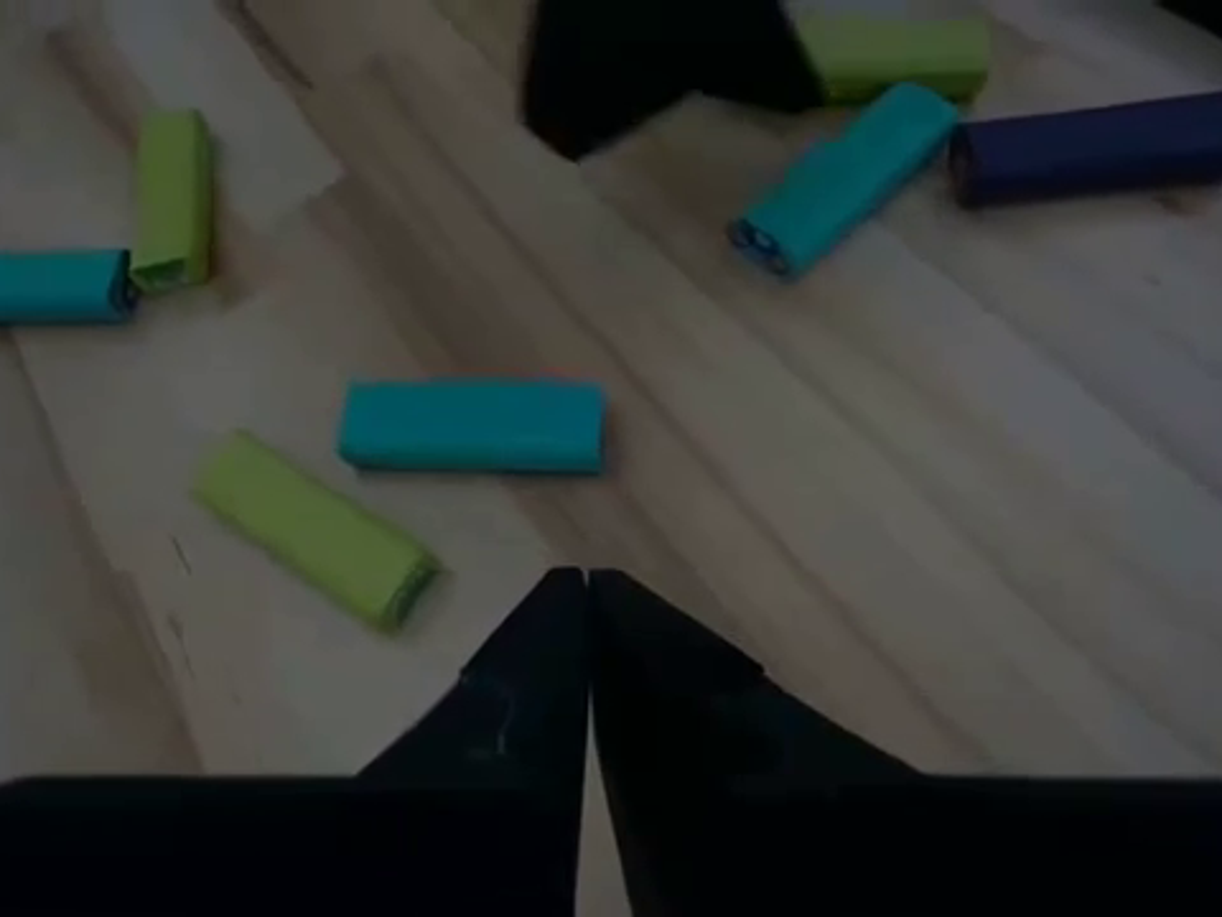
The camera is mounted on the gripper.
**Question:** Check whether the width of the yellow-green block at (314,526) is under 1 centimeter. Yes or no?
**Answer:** No.

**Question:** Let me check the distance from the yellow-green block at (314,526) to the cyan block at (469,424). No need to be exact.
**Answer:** 5 centimeters.

